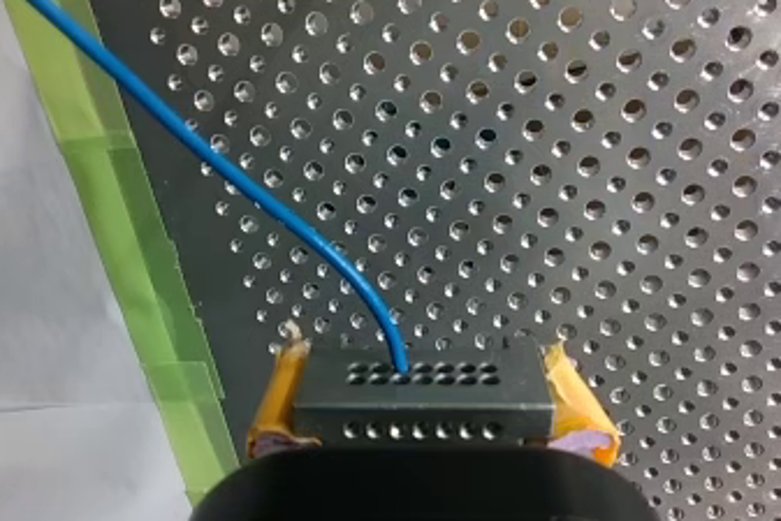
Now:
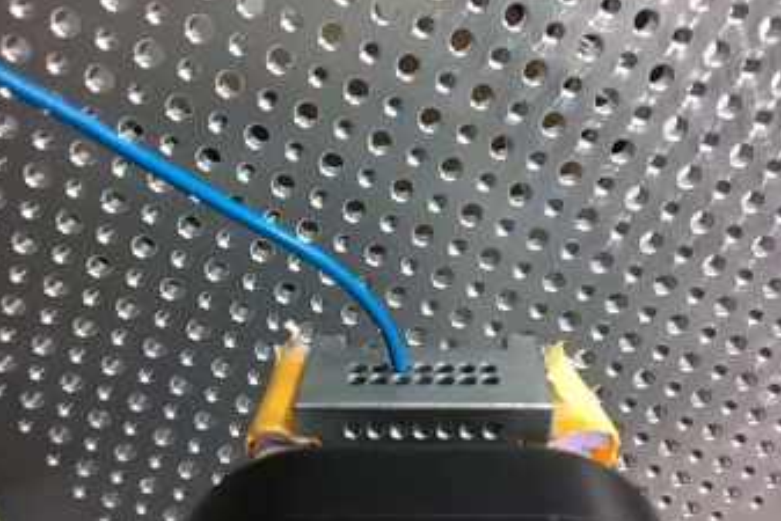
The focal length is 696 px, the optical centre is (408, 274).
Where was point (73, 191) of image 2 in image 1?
[378, 181]
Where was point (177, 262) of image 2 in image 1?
[439, 255]
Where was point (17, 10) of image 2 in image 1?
[388, 35]
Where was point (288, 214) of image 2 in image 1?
[544, 240]
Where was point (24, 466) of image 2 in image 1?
[259, 379]
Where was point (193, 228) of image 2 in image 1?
[459, 230]
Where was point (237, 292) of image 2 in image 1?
[479, 290]
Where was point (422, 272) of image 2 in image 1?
[639, 313]
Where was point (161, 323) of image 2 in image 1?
[408, 298]
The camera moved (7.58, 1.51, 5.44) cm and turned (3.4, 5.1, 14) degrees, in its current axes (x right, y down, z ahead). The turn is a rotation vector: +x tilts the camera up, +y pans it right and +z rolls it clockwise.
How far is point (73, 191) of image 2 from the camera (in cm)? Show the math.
In image 1: (378, 181)
Lens distortion: small
Corrected for the turn = (378, 181) rotated by (-3.4, -5.1, -14) degrees = (300, 239)
Shift in x = 300 - 73 = 227 px
Pixels from centre = 300 - 408 = -108 px
Depth = (focal length * move right - pixels from centre * move ahead) / shift = (696 * 7.58 - (-108) * 5.44) / 227 = (5275.68 - (-587.52)) / 227 = 5863.2 / 227 = 25.8 cm
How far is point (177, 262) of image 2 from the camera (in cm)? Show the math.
In image 1: (439, 255)
Lens distortion: small
Corrected for the turn = (439, 255) rotated by (-3.4, -5.1, -14) degrees = (377, 297)
Shift in x = 377 - 177 = 200 px
Pixels from centre = 377 - 408 = -31 px
Depth = (focal length * move right - pixels from centre * move ahead) / shift = (696 * 7.58 - (-31) * 5.44) / 200 = (5275.68 - (-168.64)) / 200 = 5444.32 / 200 = 27.2 cm
